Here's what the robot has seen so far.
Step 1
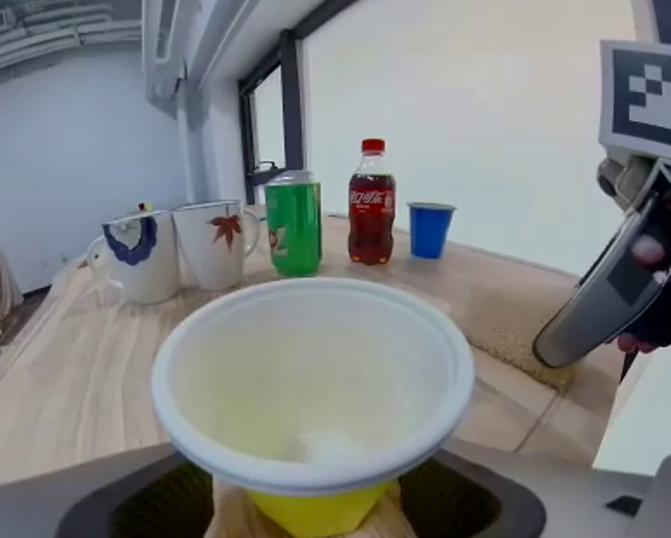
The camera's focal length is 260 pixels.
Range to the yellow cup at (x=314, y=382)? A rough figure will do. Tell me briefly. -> 87mm or so.
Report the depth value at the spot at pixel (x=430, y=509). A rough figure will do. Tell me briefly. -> Around 55mm.
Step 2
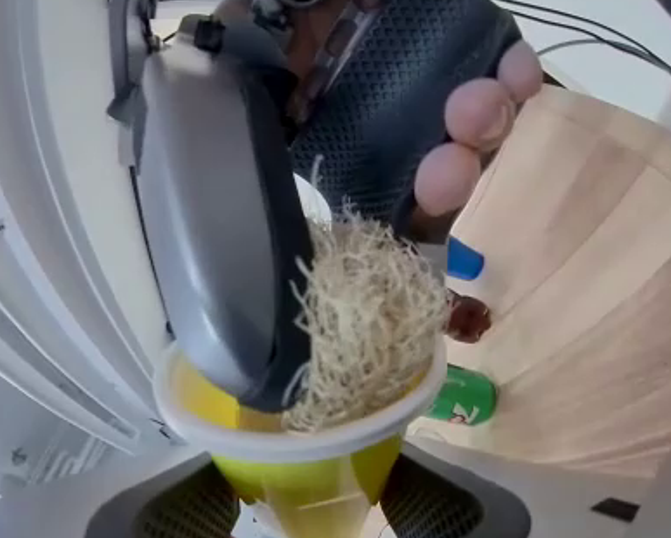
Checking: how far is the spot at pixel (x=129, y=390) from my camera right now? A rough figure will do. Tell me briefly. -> Roughly 1506mm.
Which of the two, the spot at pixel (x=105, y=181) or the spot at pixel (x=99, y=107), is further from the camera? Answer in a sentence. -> The spot at pixel (x=105, y=181) is farther.
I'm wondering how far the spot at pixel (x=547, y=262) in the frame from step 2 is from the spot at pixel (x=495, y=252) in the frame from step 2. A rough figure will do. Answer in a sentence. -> It's about 104mm.
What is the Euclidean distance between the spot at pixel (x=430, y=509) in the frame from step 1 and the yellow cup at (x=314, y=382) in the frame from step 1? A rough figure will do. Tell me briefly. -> ~55mm
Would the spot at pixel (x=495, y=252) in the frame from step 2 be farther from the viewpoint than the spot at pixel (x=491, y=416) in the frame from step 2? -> Yes.
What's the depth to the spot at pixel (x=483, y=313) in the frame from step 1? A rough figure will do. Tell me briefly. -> 233mm, roughly.
